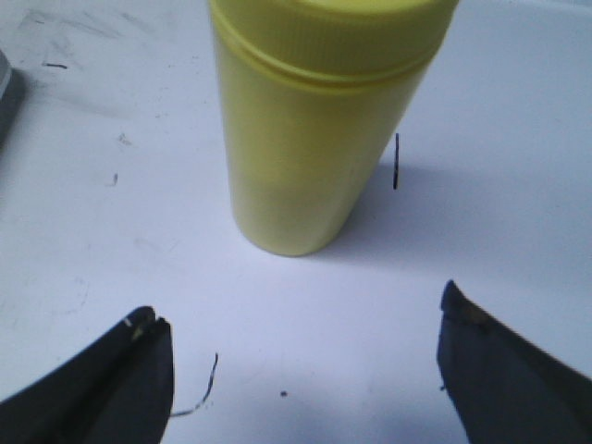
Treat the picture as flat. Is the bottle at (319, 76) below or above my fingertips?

Above.

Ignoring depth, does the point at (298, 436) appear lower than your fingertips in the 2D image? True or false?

True.

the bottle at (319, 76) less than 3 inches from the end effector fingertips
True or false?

True.

